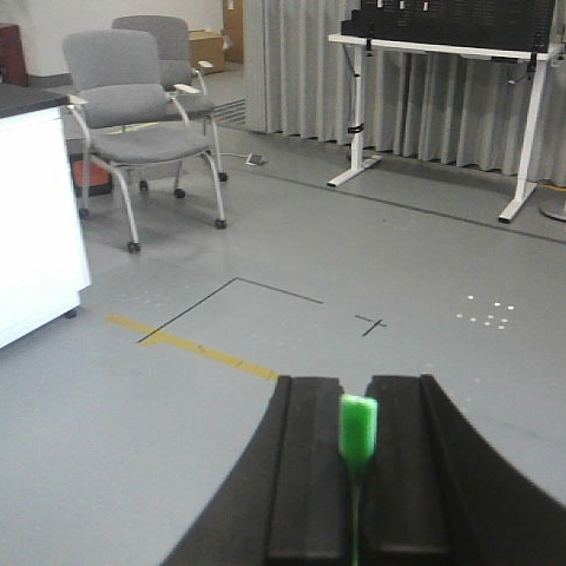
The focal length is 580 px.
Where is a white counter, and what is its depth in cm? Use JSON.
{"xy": [26, 224], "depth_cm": 180.7}
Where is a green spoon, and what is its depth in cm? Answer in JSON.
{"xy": [359, 426], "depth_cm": 9.9}
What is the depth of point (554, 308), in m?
2.26
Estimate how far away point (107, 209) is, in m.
2.96
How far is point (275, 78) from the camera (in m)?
4.14
